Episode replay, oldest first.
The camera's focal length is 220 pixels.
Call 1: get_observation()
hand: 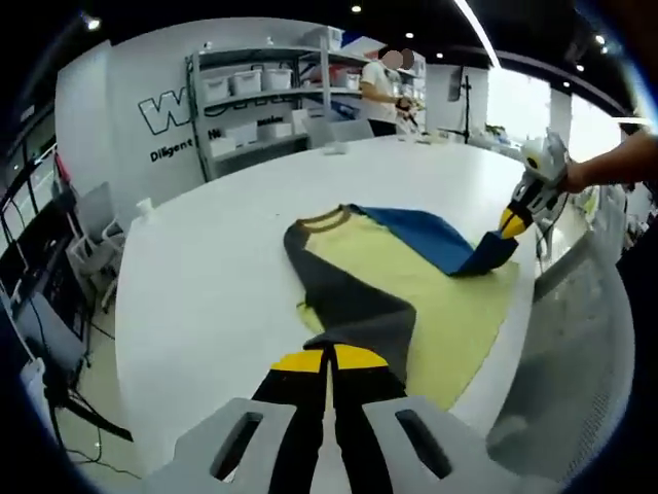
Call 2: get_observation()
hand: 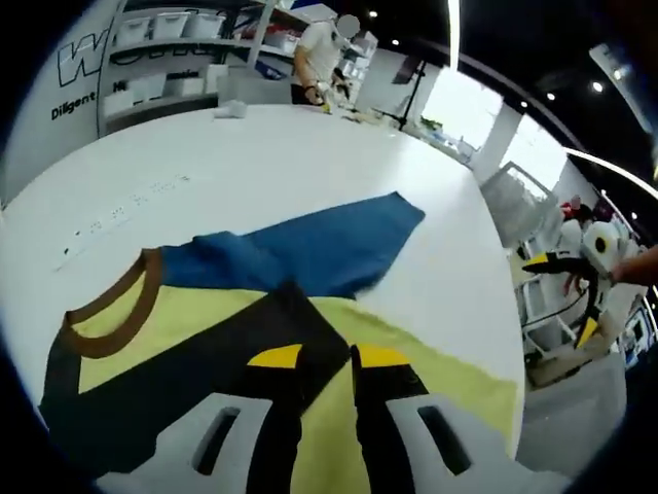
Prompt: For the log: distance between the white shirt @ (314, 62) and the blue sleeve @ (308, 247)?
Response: I get 149.7 cm.

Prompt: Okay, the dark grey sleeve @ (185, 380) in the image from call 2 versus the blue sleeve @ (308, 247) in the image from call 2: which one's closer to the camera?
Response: The dark grey sleeve is closer to the camera.

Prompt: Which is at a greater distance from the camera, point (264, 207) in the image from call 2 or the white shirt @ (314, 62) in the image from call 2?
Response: The white shirt @ (314, 62) in the image from call 2, it's more distant.

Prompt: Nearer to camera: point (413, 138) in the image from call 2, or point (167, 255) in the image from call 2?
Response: It looks like point (167, 255) in the image from call 2 is nearer.

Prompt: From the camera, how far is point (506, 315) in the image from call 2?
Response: I'd estimate 26.2 cm.

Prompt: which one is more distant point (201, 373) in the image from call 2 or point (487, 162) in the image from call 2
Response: The farther one is point (487, 162) in the image from call 2.

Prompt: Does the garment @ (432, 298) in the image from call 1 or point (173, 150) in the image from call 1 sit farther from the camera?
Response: Point (173, 150) in the image from call 1 lies farther out.

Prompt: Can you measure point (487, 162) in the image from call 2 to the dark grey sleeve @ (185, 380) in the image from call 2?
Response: I get 581.7 cm.

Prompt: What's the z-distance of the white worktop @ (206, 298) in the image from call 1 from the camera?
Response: The white worktop @ (206, 298) in the image from call 1 sits about 32.4 cm away.

